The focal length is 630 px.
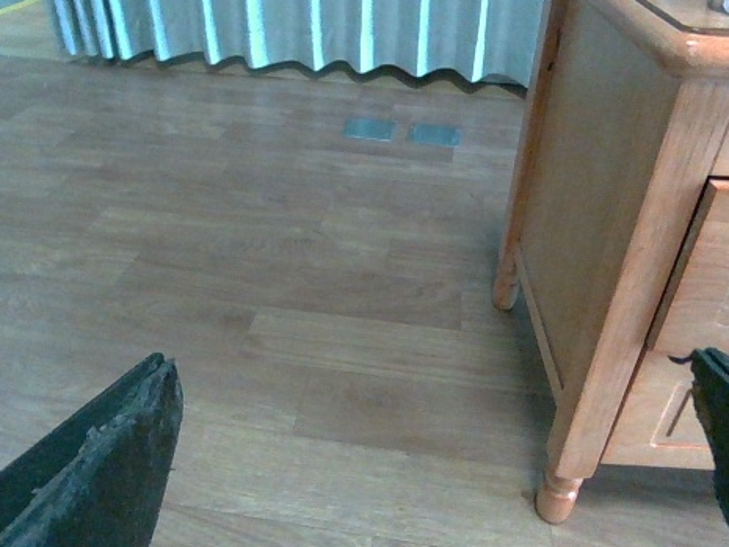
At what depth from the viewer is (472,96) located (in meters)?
1.775

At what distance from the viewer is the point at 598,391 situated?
0.539 m

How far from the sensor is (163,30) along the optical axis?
71.98 inches

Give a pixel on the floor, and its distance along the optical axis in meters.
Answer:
(256, 260), 1.068 meters

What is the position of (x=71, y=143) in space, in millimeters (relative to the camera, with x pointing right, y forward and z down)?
(-687, 1451, -305)

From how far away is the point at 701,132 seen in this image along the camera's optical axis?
39.4 centimetres

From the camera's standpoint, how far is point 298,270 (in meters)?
1.050

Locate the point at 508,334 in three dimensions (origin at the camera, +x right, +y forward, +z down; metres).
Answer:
(0.214, 0.932, 0.090)

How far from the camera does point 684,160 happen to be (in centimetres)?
40.7

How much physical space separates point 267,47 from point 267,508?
1493 millimetres

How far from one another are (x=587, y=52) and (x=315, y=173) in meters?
0.828

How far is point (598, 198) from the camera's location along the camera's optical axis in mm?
543

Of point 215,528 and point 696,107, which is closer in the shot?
point 696,107

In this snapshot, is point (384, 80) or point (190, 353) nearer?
point (190, 353)

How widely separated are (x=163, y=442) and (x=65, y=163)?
1434mm

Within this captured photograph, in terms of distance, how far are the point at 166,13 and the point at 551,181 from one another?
4.909ft

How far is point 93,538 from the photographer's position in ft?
0.244

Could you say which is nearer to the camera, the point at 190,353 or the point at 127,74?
the point at 190,353
